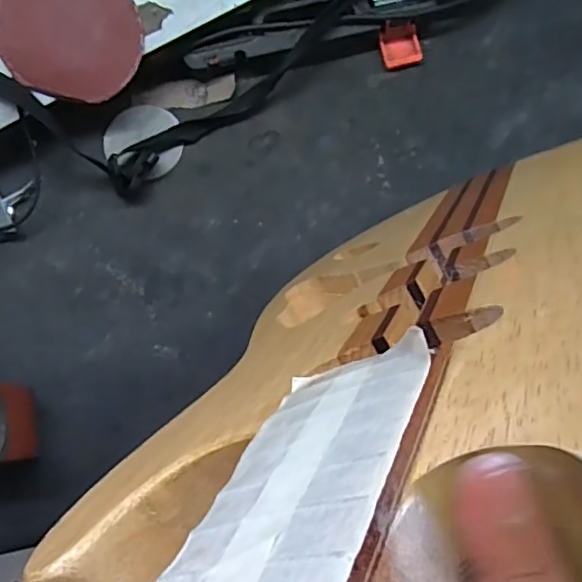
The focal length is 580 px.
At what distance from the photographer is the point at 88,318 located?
1.680 ft

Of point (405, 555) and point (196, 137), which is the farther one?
point (196, 137)

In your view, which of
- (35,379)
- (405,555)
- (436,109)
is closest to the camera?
(405,555)

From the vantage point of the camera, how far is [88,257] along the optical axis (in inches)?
20.52

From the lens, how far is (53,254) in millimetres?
523

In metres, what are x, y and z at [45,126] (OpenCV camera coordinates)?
(-0.213, -0.143, 0.499)

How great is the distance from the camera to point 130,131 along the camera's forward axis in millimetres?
542

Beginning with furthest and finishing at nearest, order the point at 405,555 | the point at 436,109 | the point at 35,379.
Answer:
the point at 436,109 > the point at 35,379 > the point at 405,555

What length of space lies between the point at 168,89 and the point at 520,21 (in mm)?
348

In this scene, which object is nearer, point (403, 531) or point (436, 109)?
point (403, 531)

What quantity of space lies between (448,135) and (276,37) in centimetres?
18.5

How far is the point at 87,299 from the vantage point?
515 millimetres

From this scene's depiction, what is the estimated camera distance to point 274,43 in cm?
52.7

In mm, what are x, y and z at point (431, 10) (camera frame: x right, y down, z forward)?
(131, -261, 536)

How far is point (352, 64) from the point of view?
0.549 metres

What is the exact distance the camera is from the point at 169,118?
0.544 metres

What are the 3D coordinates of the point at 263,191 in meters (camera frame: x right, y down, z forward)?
(-0.025, -0.092, 0.530)

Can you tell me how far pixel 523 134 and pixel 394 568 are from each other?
1.673ft

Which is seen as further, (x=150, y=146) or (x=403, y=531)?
(x=150, y=146)

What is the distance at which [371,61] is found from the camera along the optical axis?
54.7cm

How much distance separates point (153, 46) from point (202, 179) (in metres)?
0.120

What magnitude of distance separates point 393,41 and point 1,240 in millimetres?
408

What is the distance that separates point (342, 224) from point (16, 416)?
318 mm
